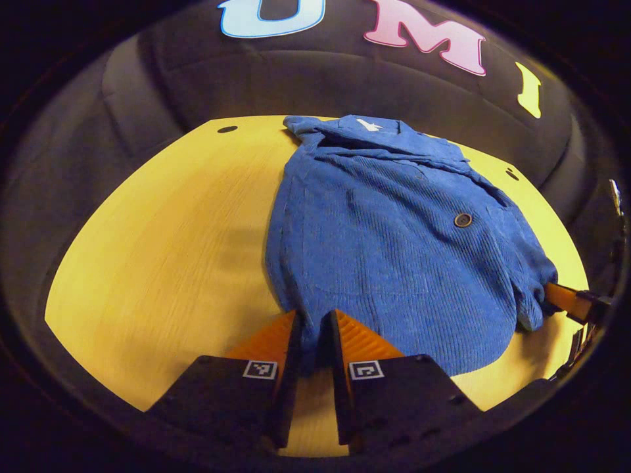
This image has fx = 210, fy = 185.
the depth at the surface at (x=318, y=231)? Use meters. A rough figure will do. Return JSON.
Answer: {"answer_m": 0.21}
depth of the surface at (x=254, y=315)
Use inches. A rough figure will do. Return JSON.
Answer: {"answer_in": 6}
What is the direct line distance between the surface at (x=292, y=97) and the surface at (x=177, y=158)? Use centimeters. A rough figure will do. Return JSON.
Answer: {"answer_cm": 37}
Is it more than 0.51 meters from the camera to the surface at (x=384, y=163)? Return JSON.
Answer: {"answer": false}
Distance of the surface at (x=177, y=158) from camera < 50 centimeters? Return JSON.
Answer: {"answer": true}
